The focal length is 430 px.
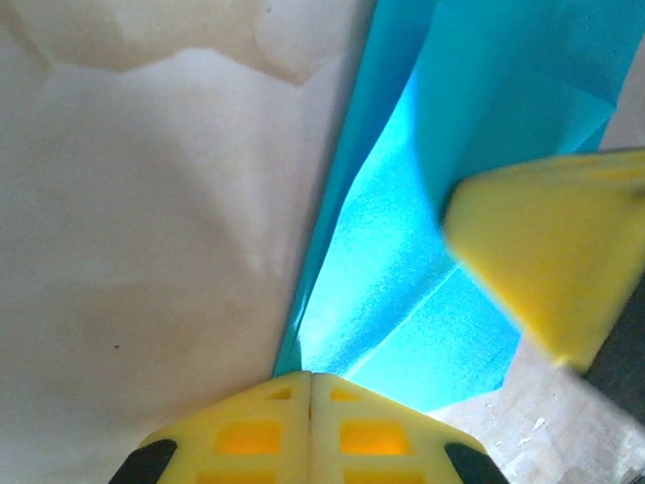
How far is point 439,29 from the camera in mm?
78

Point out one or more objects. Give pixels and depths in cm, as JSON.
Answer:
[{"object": "paper", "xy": [402, 267], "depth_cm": 9.7}]

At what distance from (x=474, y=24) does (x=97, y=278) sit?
8.0 cm

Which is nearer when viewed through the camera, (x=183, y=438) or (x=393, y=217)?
(x=183, y=438)

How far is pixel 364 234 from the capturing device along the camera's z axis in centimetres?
8.7

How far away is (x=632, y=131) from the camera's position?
14.0 cm

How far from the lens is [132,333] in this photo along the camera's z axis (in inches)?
2.61

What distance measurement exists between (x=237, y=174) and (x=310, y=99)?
0.017 metres

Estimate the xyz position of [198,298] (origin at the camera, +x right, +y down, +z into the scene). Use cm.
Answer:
(-2.0, 0.9, 7.1)

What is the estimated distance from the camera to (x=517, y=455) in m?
0.189

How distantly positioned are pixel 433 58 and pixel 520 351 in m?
0.112

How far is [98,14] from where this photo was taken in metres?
0.049

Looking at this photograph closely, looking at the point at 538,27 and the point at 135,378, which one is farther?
the point at 538,27

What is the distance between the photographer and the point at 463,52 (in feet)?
0.274

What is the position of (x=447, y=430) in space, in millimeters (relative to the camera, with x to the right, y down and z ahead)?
(19, 29, 68)

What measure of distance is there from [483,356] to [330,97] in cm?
10.1

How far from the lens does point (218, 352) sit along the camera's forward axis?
0.077 m

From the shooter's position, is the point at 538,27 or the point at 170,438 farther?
the point at 538,27
